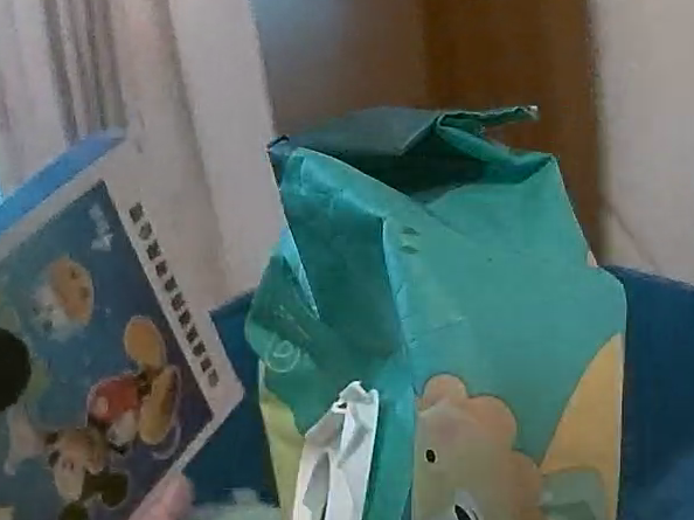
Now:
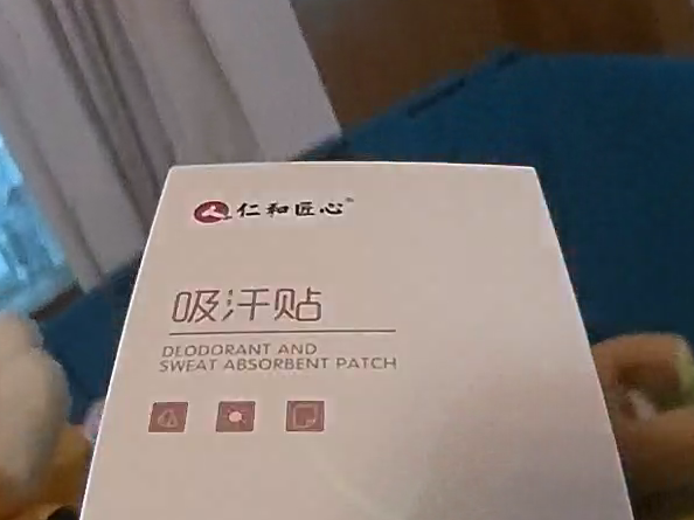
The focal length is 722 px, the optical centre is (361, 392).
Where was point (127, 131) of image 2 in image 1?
hidden
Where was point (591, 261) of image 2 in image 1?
hidden
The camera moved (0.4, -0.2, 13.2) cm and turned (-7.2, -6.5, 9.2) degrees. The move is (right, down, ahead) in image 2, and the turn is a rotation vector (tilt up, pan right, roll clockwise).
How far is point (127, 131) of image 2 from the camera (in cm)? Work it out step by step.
In image 1: hidden, so can't triangulate
Depth by eye ≈ 116.1 cm
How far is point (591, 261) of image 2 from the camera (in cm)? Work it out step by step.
In image 1: hidden, so can't triangulate
Depth by eye ≈ 58.3 cm
